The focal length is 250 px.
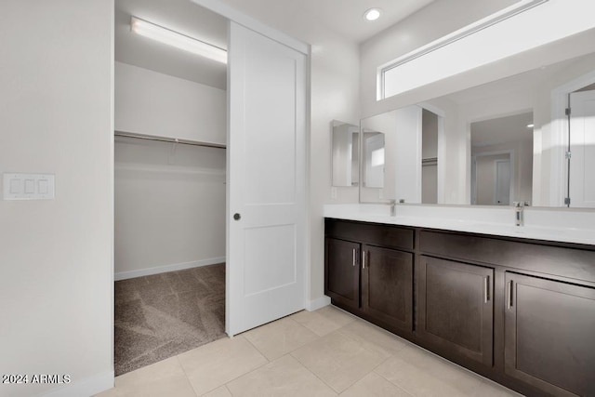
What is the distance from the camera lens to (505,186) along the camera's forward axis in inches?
72.3

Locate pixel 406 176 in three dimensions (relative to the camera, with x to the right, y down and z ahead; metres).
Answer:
(1.07, -0.22, 2.42)

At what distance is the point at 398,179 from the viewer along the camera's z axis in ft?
8.13

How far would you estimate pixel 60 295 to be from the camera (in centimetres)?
129

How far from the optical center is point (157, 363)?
1636 mm

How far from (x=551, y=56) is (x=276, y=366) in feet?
8.94

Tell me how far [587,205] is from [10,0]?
329 centimetres

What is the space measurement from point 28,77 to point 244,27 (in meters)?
1.43

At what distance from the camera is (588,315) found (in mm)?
1141

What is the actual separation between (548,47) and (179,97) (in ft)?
12.3

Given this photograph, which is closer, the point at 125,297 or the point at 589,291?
the point at 589,291

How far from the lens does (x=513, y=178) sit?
5.93 ft

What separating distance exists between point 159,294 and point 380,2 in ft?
11.9

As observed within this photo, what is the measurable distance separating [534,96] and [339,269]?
1965 millimetres

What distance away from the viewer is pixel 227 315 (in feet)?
6.47

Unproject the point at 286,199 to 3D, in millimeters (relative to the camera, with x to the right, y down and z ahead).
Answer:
(-99, 9, 2283)

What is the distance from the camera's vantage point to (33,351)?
1.23 meters

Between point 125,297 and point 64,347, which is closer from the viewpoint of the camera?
point 64,347

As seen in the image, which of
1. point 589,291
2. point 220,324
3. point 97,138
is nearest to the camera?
point 589,291

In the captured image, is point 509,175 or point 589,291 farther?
point 509,175

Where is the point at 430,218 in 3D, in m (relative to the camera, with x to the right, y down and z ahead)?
(1.18, 0.18, 2.18)

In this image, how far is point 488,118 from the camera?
194cm

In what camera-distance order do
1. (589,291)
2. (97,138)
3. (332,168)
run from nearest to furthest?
(589,291)
(97,138)
(332,168)
